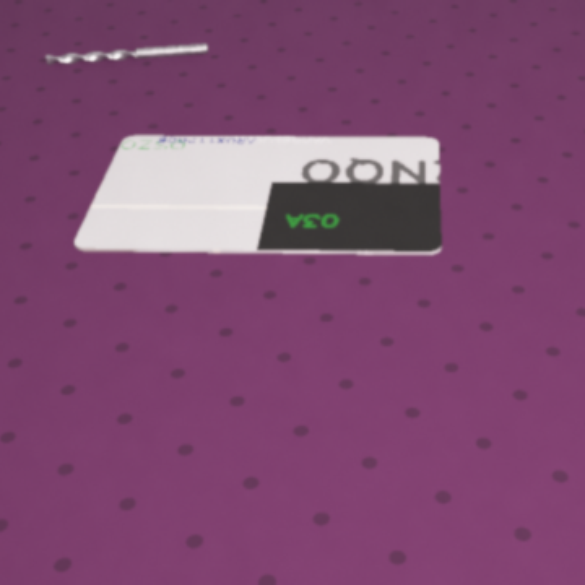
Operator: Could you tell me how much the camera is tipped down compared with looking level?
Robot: 37°
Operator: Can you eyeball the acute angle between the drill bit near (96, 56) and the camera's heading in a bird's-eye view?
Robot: 88°
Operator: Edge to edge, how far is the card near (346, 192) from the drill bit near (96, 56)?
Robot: 5.2cm
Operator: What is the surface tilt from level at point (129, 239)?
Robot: 1°
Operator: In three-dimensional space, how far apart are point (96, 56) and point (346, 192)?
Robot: 11.4cm
